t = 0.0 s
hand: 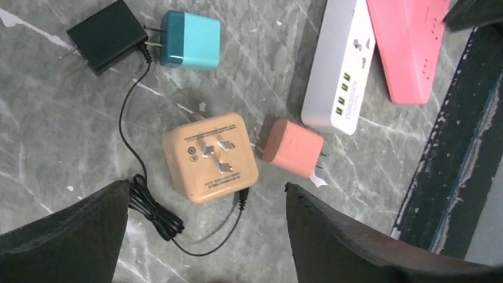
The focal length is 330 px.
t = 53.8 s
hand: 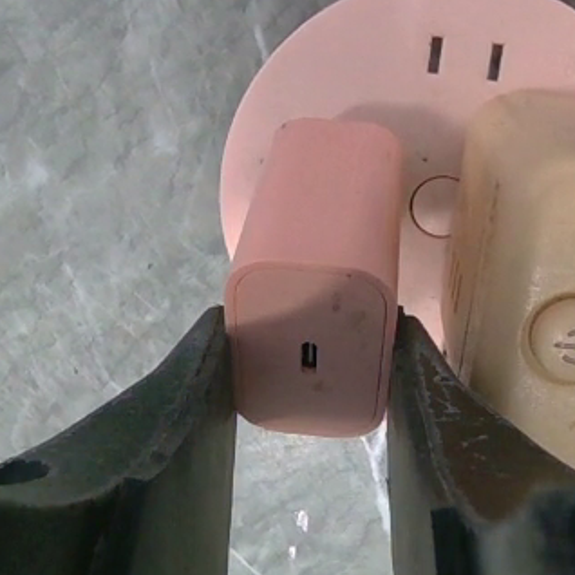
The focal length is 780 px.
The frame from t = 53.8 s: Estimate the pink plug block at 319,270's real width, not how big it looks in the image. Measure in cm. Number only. 2.6
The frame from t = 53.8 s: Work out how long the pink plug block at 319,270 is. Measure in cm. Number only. 6.1
